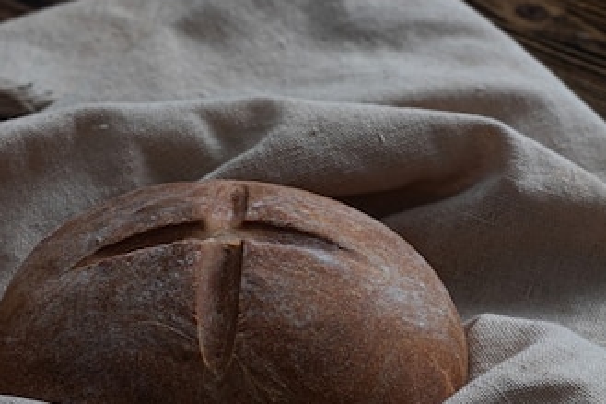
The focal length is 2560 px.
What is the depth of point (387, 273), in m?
1.063
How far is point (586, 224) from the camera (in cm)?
116.0
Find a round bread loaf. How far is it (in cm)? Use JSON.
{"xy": [238, 332], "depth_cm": 102.7}
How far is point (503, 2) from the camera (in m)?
1.382
